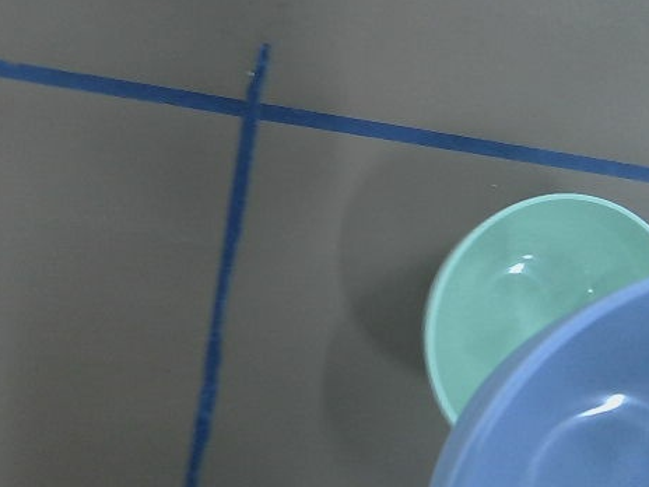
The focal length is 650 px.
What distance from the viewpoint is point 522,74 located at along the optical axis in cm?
39.6

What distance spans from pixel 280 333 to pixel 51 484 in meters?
0.15

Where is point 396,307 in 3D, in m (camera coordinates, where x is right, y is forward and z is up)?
(0.044, 0.393, -0.039)

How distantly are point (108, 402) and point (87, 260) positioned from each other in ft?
0.27

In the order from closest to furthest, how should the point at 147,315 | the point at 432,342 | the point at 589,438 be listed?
the point at 589,438
the point at 432,342
the point at 147,315

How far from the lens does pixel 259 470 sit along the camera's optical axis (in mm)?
388

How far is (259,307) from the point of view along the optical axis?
15.15 inches

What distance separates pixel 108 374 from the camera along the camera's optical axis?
0.38 m

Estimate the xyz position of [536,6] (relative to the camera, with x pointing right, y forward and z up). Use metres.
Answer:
(0.132, 0.395, 0.148)

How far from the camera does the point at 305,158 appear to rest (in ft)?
1.26

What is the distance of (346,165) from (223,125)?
0.07 m

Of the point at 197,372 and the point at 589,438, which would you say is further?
the point at 197,372

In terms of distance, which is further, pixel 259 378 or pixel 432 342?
pixel 259 378

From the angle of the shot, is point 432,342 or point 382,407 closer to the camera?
point 432,342

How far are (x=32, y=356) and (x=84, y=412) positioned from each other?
0.04 m

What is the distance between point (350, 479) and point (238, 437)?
0.07 meters

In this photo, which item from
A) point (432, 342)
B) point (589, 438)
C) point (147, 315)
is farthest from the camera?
point (147, 315)

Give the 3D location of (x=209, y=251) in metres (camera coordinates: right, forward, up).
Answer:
(-0.066, 0.382, -0.004)

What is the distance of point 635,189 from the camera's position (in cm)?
40.6

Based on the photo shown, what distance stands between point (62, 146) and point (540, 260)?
283mm

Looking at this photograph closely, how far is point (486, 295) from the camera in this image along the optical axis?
0.39 m

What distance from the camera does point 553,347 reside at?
168 millimetres

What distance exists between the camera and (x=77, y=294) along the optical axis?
376mm
